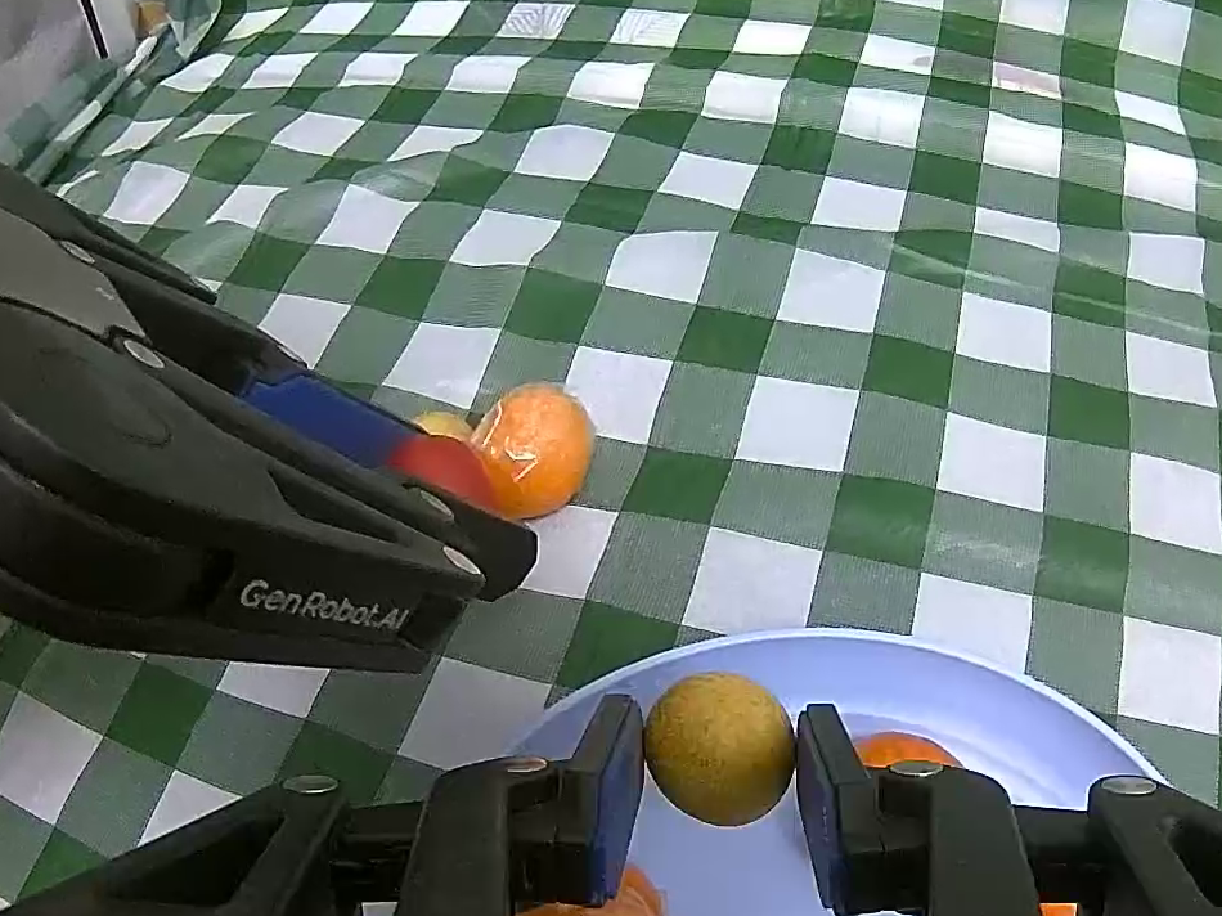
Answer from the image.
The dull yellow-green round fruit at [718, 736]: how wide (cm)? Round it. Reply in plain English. I'd say 2 cm.
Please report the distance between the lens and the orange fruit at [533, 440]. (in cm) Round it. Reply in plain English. Its depth is about 27 cm.
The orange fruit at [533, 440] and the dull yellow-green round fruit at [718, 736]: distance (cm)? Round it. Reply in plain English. Roughly 15 cm.
